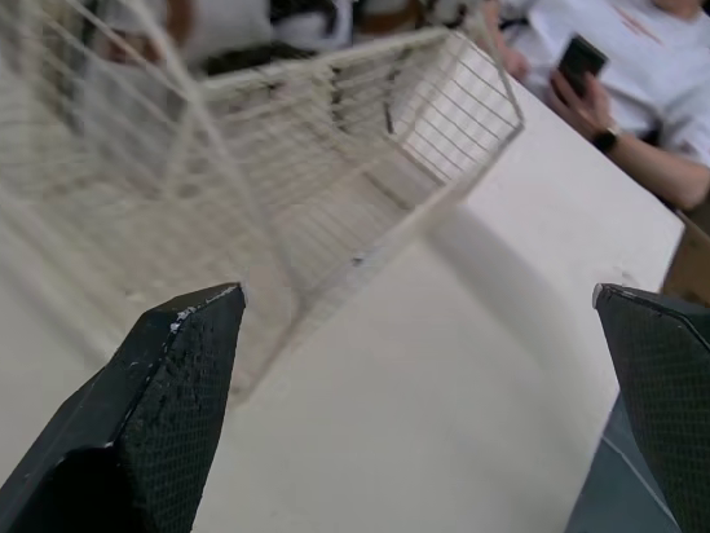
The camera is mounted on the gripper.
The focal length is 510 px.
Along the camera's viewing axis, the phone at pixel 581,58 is 32 inches out.
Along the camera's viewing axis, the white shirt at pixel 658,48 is 38 inches out.
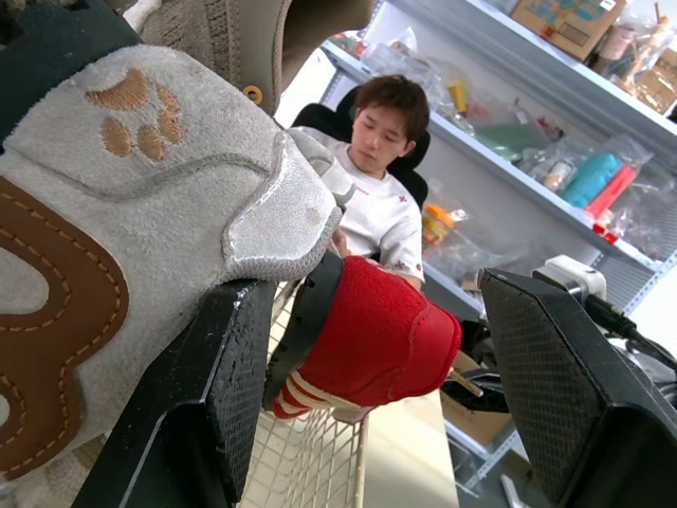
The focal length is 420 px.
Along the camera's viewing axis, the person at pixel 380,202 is 47 inches out.
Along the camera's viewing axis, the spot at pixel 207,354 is 3 inches out.
